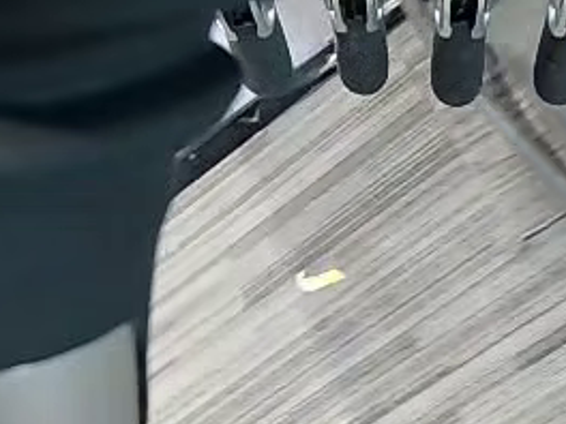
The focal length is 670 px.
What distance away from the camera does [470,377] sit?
25.71 inches

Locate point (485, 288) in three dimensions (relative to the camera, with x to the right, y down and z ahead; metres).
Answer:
(0.205, 0.078, 0.676)

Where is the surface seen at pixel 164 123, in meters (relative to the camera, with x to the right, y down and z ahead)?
(-0.010, -0.008, 0.063)

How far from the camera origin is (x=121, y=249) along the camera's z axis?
0.214 ft

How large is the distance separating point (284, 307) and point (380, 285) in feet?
0.43

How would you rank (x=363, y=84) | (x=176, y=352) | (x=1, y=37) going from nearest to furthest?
(x=1, y=37) < (x=363, y=84) < (x=176, y=352)

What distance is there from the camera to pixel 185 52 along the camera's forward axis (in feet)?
0.21

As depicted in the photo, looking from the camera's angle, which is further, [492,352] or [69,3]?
[492,352]

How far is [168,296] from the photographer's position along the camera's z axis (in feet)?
3.09

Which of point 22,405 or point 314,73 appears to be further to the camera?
point 314,73

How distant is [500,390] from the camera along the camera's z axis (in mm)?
631

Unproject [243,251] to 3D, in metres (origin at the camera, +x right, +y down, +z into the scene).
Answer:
(-0.051, 0.052, 0.892)

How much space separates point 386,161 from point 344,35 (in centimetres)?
63.9

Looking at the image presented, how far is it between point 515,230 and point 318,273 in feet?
0.80

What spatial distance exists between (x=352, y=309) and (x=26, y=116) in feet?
2.38

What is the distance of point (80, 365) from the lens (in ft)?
0.22

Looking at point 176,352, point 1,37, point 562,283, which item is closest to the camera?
point 1,37

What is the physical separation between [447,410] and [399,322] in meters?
0.11

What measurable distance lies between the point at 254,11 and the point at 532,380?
555 mm

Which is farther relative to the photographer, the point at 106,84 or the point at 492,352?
the point at 492,352

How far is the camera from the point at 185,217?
3.200 feet

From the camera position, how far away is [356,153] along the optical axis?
0.84 meters

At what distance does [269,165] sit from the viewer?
91.9 centimetres
